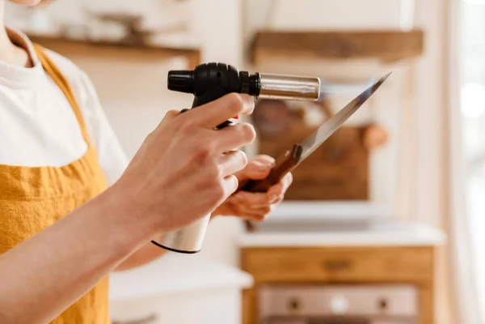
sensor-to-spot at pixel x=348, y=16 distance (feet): 8
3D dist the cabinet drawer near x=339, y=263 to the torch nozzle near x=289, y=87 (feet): 4
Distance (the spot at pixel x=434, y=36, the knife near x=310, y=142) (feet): 6
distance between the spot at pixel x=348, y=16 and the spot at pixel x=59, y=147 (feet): 5
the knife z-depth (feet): 3
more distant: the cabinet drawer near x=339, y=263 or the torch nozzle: cabinet drawer
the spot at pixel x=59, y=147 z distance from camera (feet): 3
